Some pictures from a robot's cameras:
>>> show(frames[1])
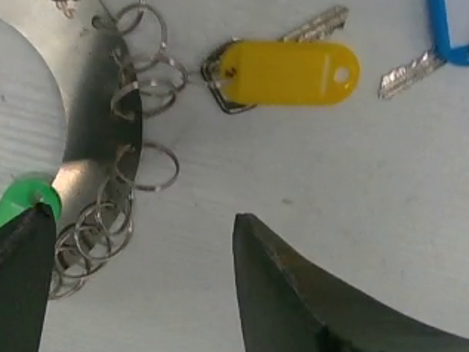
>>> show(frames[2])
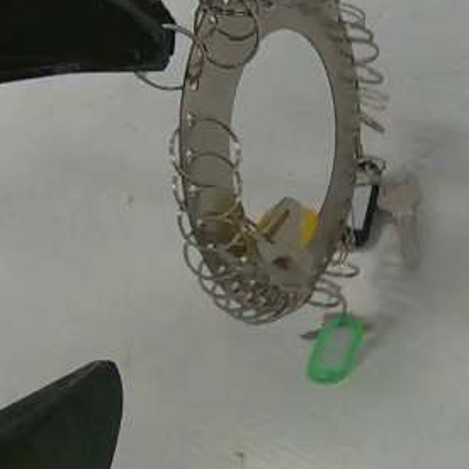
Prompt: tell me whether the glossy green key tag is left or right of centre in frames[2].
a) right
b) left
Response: a

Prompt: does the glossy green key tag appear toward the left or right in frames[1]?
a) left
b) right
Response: a

